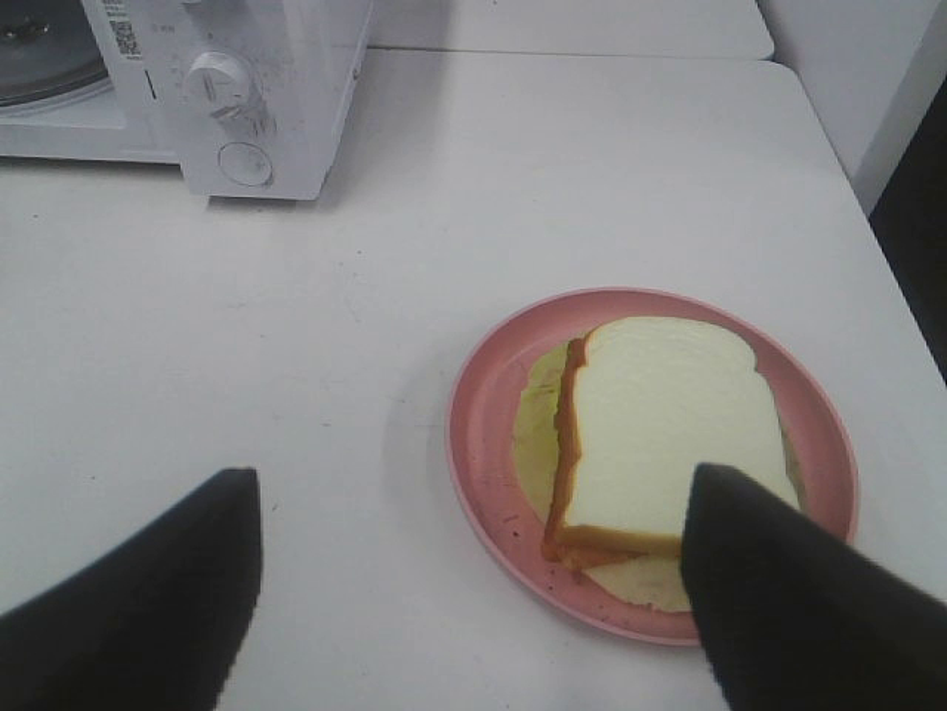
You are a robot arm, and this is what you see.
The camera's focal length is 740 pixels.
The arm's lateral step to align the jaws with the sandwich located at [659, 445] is 9.3 cm to the right.
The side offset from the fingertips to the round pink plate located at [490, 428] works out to 1.5 cm to the right.
